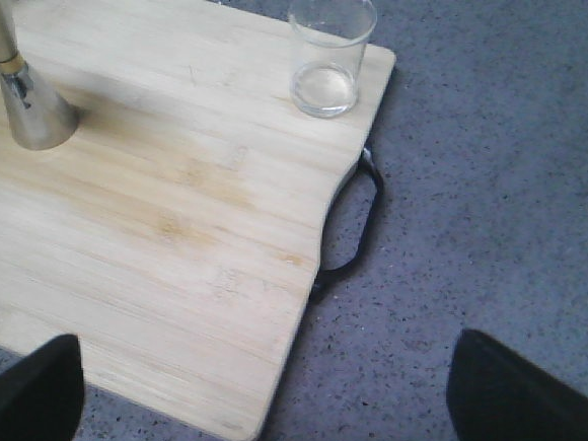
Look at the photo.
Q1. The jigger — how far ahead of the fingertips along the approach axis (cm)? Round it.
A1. 20 centimetres

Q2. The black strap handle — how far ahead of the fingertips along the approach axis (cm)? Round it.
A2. 15 centimetres

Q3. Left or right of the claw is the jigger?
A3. left

